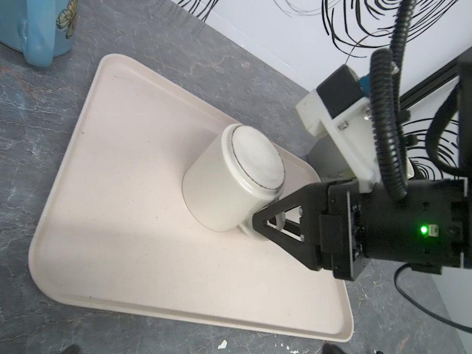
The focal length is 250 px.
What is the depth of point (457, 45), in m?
0.621
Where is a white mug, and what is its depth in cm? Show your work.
Position in the image: (232, 184)
Edges: (205, 226), (264, 136)
Size in the image = √((264 − 205)² + (226 − 136)²) = 108 px
Real size ≈ 10.8 cm
Depth = focal length × real size / size in the image = 250 × 10.8 / 108 = 25.0 cm
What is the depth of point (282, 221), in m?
0.263
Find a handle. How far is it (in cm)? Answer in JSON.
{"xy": [38, 36], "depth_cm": 19.1}
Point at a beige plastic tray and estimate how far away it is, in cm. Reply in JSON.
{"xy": [124, 253], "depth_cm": 22.1}
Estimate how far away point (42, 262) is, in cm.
18.5
